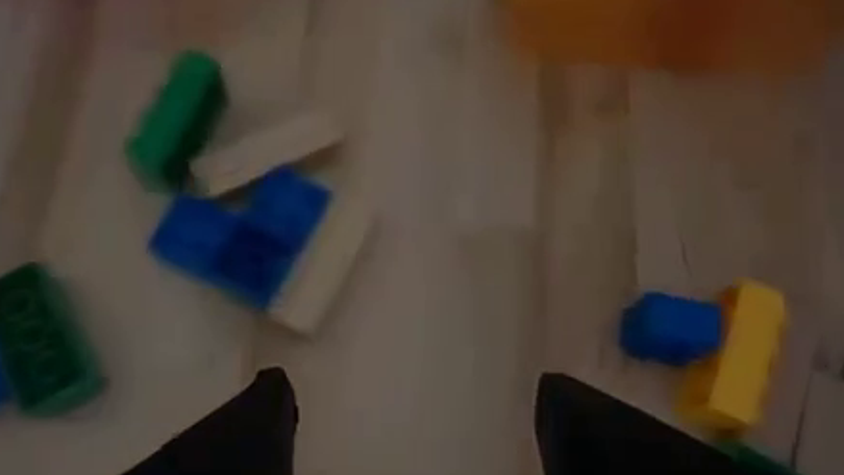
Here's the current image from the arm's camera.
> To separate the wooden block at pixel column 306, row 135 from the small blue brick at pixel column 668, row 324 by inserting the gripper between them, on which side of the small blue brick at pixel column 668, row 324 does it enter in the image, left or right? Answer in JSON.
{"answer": "left"}
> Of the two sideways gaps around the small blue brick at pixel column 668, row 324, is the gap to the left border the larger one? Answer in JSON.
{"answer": "yes"}
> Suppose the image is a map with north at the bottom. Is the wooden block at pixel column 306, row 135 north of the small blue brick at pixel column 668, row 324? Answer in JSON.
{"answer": "no"}
